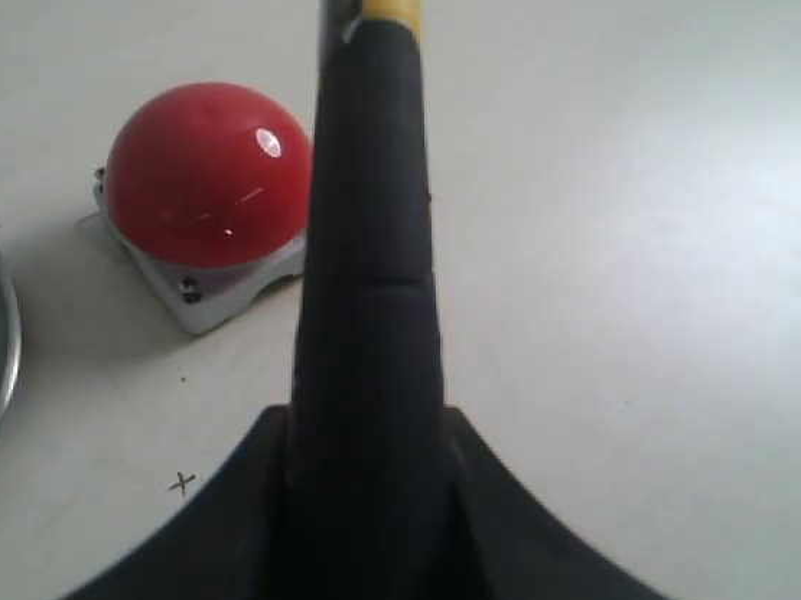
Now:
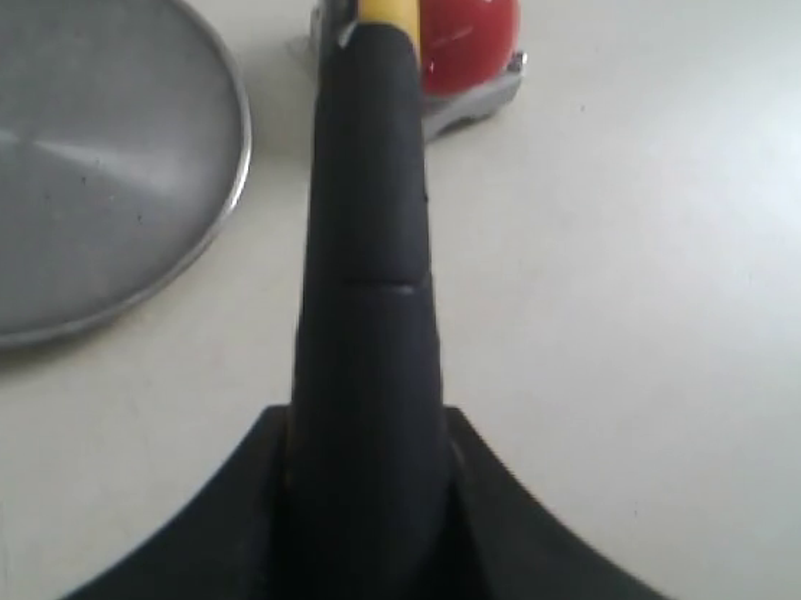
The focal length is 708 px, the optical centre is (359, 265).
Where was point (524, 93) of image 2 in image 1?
hidden
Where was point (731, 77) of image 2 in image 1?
[571, 185]
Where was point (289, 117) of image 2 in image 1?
[81, 307]
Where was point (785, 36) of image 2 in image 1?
[622, 134]
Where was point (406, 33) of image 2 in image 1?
moved
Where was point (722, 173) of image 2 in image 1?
[577, 292]
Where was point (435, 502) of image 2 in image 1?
on the gripper
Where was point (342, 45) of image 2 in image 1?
moved
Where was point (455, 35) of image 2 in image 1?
[245, 197]
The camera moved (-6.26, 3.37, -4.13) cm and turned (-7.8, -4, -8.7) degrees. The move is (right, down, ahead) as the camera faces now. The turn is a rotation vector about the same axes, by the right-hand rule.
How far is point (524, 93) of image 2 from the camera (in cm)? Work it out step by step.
Same point in image 1: hidden, so can't triangulate
Depth by eye ≈ 39.2 cm
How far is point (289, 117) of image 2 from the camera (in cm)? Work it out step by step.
Same point in image 1: (81, 307)
Lens distortion: small
Corrected for the turn = (81, 307) rotated by (7.8, 4, 8.7) degrees = (139, 173)
Disparity in x = 139 − 289 = -150 px
Pixels from centre = 139 − 359 = -220 px
Depth = (focal length × move right − pixels from centre × move ahead) / disparity = (708 × (-6.26) − (-220) × (-4.13)) / (-150) = (-4432.08 − 908.6) / (-150) = -5340.68 / (-150) = 35.6 cm
